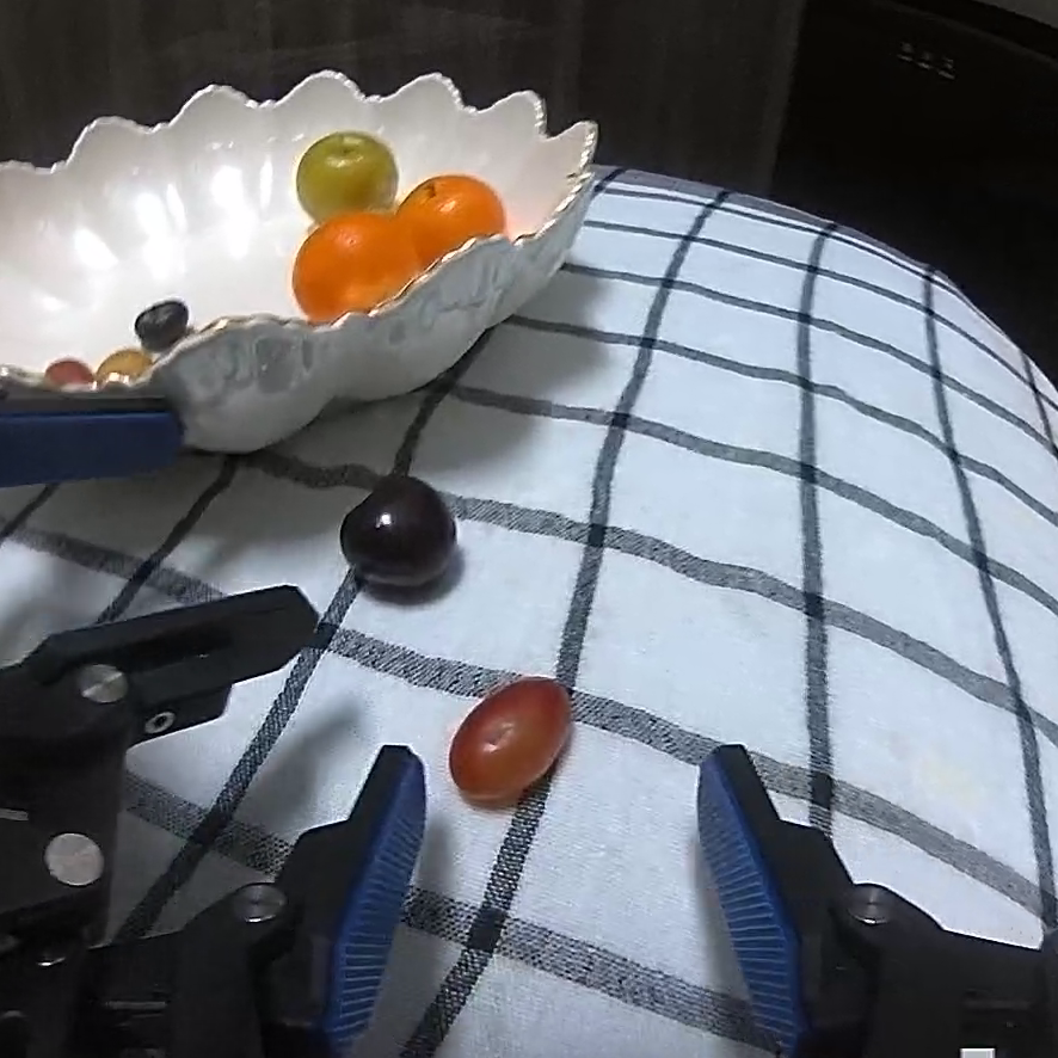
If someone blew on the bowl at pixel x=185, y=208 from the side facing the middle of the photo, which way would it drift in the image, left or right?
left
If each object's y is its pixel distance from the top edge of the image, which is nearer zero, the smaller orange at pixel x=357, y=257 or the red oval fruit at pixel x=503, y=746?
the smaller orange
